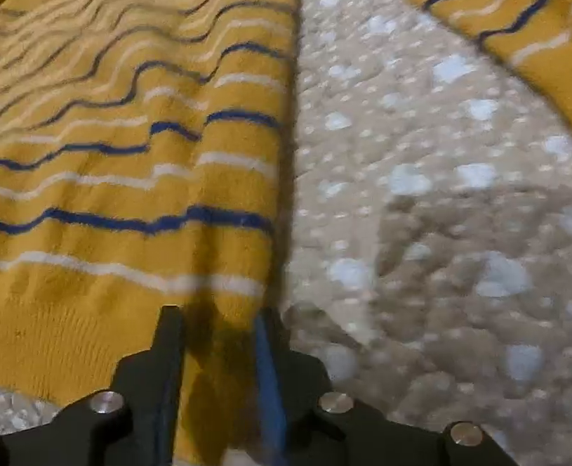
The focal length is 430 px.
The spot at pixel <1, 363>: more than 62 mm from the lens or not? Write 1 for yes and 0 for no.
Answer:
1
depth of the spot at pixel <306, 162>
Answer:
Approximately 171 mm.
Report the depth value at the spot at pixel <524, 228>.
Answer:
Looks like 133 mm.
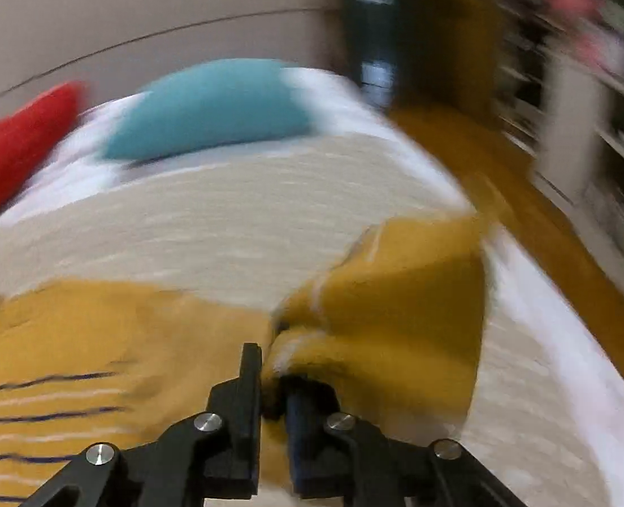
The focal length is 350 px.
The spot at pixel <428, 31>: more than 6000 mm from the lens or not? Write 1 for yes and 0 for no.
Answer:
0
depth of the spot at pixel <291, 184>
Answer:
Approximately 485 mm.
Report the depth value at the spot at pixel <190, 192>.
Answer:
Looks like 478 mm.
